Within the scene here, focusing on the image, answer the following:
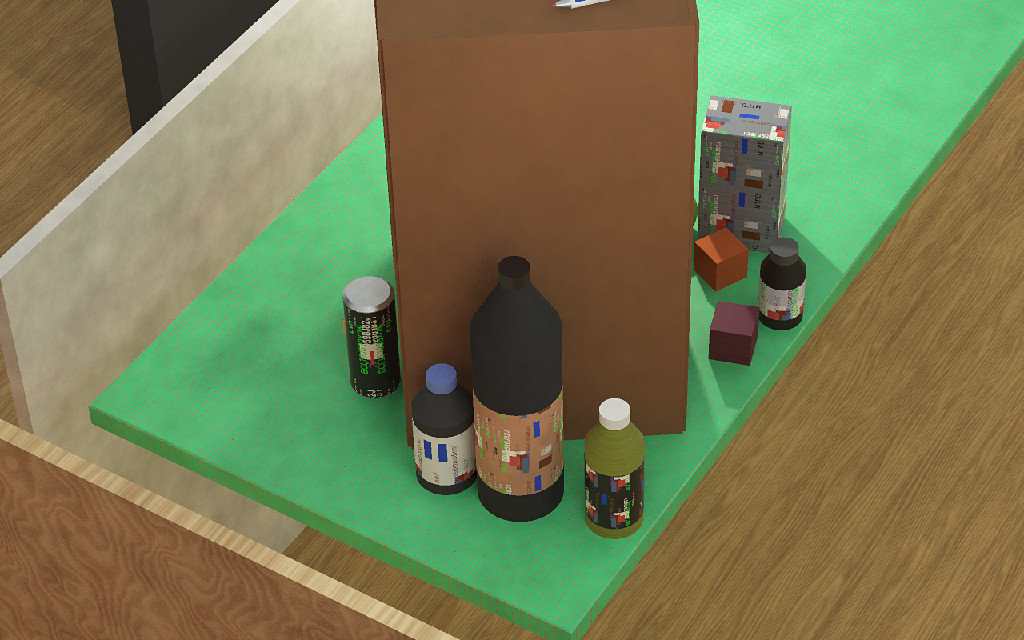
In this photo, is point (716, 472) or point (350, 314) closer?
point (350, 314)

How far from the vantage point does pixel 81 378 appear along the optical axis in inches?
116.51

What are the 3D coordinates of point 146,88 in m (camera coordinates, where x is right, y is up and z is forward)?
(-0.547, 0.347, 4.045)

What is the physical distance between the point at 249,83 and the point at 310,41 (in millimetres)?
120

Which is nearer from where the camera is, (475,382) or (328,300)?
(475,382)

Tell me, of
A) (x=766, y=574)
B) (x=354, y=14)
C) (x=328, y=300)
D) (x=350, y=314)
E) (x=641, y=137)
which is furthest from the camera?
(x=766, y=574)

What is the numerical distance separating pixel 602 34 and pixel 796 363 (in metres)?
1.437

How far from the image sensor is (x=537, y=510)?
8.858 feet

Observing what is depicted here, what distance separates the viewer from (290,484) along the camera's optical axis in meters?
2.751

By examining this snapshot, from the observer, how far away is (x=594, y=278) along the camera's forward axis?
8.612 feet

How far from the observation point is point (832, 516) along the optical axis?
357.6cm

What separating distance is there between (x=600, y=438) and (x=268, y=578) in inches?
14.27

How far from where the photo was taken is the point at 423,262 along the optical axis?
259.8 centimetres

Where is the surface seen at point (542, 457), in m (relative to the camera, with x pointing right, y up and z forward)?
(0.029, -0.135, 2.649)

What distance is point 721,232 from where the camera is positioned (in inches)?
115.84

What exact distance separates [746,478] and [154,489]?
2.813 feet

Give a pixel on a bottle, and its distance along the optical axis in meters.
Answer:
[518,398], 2.581 meters

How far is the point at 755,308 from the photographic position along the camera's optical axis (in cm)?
285.3
